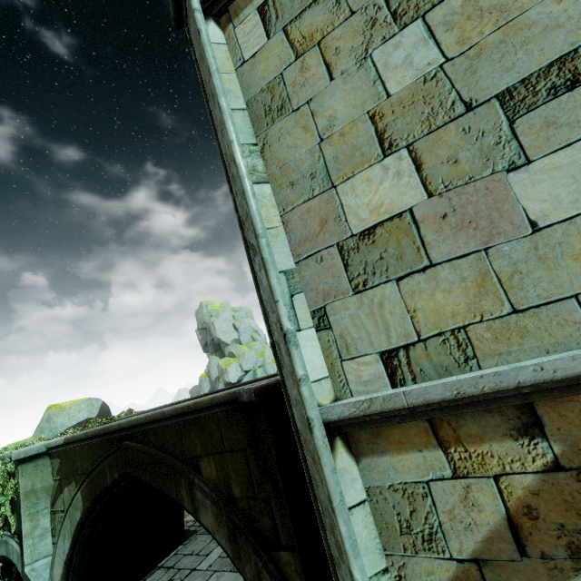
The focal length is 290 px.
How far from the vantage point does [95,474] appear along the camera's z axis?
7.53 metres

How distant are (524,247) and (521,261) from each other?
9 cm

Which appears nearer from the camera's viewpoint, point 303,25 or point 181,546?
point 303,25

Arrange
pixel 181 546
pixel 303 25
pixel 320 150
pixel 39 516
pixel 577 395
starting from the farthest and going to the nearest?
pixel 181 546 > pixel 39 516 > pixel 303 25 > pixel 320 150 > pixel 577 395

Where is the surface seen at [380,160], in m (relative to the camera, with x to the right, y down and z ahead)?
(0.71, -1.03, 2.29)

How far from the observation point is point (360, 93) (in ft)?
7.91

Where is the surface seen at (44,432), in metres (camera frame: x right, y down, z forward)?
(-12.75, 7.35, 15.03)

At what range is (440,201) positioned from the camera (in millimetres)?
2066

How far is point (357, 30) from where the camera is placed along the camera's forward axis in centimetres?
247

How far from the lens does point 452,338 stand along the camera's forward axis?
6.46 ft

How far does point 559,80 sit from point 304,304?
221 centimetres

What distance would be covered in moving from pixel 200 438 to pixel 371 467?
506 centimetres

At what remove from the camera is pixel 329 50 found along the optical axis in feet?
8.46

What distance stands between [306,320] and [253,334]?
46.8 meters

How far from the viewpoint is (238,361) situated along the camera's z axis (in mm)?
43312

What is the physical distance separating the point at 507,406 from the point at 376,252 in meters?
1.30

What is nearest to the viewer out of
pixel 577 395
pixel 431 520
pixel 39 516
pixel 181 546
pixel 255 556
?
pixel 577 395

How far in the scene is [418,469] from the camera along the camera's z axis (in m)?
2.01

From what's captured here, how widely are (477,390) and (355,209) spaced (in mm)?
1528

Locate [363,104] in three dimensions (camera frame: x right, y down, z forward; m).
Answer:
(0.60, -1.53, 2.39)

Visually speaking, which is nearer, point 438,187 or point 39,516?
point 438,187

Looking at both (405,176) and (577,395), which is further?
(405,176)

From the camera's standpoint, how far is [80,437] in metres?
7.98
